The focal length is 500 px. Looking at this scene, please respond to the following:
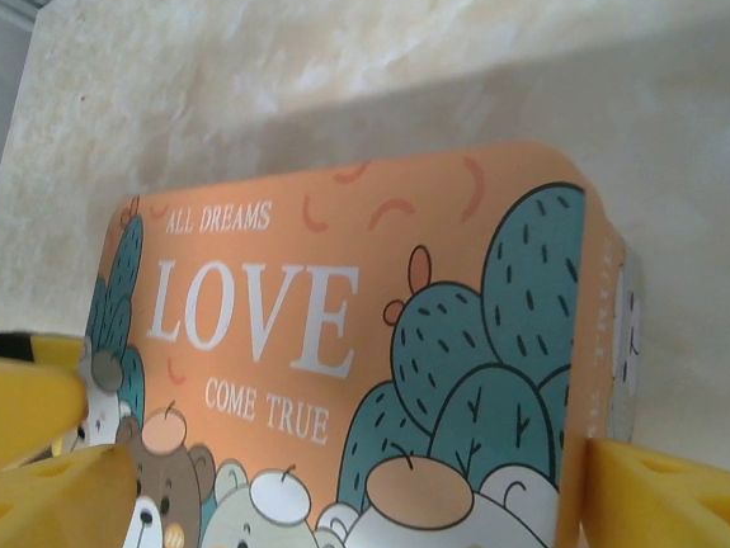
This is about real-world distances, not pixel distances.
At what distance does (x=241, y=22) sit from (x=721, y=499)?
312 millimetres

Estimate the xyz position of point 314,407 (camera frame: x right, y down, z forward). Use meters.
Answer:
(-0.011, 0.029, 0.109)

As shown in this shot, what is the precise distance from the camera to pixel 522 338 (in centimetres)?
8.6

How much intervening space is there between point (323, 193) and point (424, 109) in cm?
9.7

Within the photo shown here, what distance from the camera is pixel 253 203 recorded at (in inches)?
5.37

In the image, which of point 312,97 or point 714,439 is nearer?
point 714,439

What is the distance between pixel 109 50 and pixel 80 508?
0.440m

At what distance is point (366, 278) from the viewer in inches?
4.26

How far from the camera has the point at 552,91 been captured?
169 millimetres

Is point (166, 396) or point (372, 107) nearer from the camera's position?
point (166, 396)

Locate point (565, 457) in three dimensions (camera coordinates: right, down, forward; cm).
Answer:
(3.2, 2.9, 8.0)

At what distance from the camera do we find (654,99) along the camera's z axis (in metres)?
0.149

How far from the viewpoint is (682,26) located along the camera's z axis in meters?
0.149

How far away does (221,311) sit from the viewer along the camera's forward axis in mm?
135

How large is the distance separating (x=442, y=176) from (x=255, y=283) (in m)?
0.056

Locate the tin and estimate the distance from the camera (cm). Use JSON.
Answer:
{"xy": [325, 301], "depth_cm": 11.4}

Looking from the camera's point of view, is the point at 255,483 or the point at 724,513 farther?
the point at 255,483

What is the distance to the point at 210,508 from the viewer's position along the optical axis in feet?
0.403
